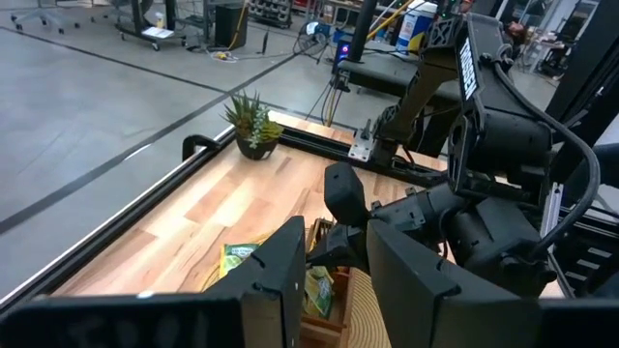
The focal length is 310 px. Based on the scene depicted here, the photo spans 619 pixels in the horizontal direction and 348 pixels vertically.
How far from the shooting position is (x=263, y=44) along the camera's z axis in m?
4.930

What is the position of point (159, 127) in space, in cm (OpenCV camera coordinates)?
(-121.2, -39.5, 246.9)

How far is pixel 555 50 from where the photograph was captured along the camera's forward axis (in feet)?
14.857

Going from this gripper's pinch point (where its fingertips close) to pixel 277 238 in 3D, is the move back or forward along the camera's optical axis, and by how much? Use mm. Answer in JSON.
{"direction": "back", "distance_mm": 22}

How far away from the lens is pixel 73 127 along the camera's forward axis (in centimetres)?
225.5

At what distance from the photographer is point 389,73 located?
1018 millimetres

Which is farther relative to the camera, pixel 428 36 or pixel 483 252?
pixel 428 36

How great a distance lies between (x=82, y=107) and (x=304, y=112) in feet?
6.271

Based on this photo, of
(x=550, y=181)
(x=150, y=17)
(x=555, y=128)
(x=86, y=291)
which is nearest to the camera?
(x=555, y=128)

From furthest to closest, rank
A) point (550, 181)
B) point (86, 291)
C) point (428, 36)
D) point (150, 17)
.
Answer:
point (150, 17) → point (550, 181) → point (428, 36) → point (86, 291)

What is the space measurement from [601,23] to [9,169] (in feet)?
16.277

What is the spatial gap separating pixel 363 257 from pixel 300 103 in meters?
3.157

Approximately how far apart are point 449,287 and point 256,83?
382.0 cm

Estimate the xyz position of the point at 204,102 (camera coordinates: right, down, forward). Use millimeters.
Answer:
(-1030, -708, 2990)

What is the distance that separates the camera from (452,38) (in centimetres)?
39.3

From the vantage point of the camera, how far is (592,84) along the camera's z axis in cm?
304.9

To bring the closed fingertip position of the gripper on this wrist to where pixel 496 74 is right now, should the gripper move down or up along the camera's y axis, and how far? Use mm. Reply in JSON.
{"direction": "up", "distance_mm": 122}

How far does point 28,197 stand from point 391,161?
1915 millimetres

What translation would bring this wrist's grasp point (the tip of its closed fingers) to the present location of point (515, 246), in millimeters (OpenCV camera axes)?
(135, 31, 112)

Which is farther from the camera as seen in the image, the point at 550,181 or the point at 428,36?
the point at 550,181

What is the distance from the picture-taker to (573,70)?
332.5 cm

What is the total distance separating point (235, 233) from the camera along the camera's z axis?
1.722 feet

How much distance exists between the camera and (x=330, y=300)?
0.422m

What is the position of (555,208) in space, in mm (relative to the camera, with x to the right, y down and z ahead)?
(518, 67, 660)

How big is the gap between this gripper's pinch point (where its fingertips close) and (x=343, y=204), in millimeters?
181

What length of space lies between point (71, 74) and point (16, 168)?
1.572m

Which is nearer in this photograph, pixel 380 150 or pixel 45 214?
pixel 380 150
